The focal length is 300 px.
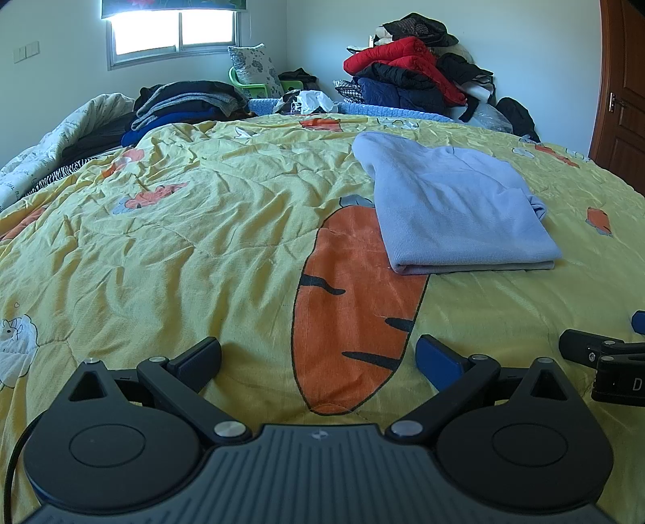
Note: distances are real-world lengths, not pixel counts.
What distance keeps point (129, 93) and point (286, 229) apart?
2.014m

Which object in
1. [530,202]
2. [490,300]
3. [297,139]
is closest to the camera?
[490,300]

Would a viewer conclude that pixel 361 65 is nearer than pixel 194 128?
No

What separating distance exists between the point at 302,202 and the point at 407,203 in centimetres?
9.7

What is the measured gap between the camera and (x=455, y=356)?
105mm

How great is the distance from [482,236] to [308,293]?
0.451 feet

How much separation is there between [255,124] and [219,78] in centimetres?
188.1

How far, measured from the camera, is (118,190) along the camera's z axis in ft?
1.038

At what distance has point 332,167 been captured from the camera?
13.90 inches

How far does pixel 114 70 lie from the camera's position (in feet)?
4.123

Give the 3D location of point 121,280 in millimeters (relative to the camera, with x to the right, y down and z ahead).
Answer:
(-142, 10, 182)

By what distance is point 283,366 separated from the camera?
5.40 inches

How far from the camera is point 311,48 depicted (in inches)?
84.23

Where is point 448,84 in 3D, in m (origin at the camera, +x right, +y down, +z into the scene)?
(0.701, -0.994, 1.309)

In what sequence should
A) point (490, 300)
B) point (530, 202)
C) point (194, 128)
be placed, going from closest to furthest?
point (490, 300), point (530, 202), point (194, 128)

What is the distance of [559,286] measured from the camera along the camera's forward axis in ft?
0.574

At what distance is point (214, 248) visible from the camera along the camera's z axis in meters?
0.213

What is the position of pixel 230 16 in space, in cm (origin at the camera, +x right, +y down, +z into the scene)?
(-71.9, -202.3, 170.9)

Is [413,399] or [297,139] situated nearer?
[413,399]

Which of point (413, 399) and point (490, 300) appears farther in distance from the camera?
point (490, 300)

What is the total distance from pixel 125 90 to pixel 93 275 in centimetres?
198.0

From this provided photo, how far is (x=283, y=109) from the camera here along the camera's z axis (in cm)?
77.0

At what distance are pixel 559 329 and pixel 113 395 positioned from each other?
224mm
